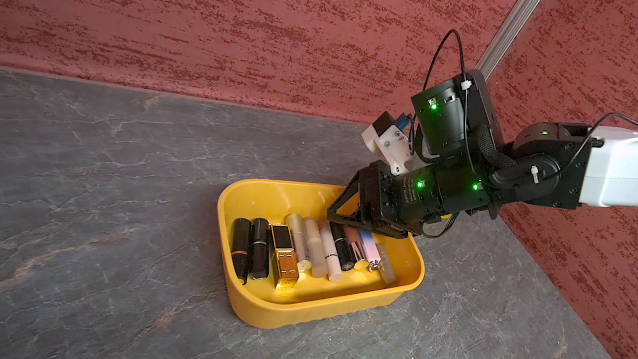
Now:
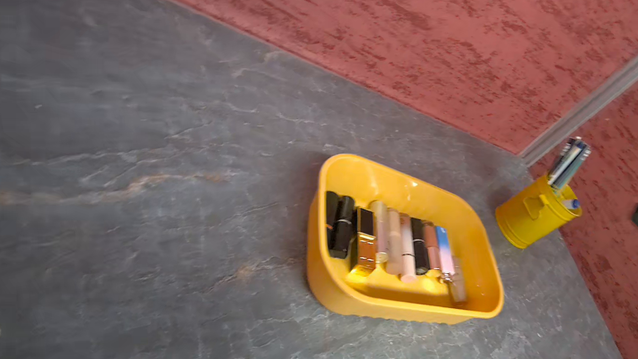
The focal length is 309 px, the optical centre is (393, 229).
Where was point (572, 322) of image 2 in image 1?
[504, 269]
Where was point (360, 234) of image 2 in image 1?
[277, 250]
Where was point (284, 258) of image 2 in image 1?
[204, 294]
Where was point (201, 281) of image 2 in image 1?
[117, 341]
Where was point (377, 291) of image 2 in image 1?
[307, 297]
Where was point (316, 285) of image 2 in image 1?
[240, 310]
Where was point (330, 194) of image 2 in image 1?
[239, 222]
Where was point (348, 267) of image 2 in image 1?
[272, 284]
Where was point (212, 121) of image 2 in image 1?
[97, 184]
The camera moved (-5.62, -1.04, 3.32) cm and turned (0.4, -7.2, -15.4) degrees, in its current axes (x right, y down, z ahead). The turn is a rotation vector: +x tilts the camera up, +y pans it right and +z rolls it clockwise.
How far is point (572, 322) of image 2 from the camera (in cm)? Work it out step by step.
In image 1: (504, 269)
Lens distortion: small
Corrected for the turn = (504, 269) rotated by (-0.4, 7.2, 15.4) degrees = (534, 308)
Disparity in x = 534 − 572 = -38 px
Pixels from centre = 534 − 393 = 141 px
Depth = (focal length × move right − pixels from centre × move ahead) ÷ disparity = (309 × (-5.62) − 141 × 3.32) ÷ (-38) = (-1736.58 − 468.12) ÷ (-38) = -2204.7 ÷ (-38) = 58.0 cm
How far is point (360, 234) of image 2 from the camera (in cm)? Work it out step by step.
In image 1: (277, 250)
Lens distortion: small
Corrected for the turn = (277, 250) rotated by (-0.4, 7.2, 15.4) degrees = (317, 226)
Disparity in x = 317 − 360 = -43 px
Pixels from centre = 317 − 393 = -76 px
Depth = (focal length × move right − pixels from centre × move ahead) ÷ disparity = (309 × (-5.62) − (-76) × 3.32) ÷ (-43) = (-1736.58 − (-252.32)) ÷ (-43) = -1484.26 ÷ (-43) = 34.5 cm
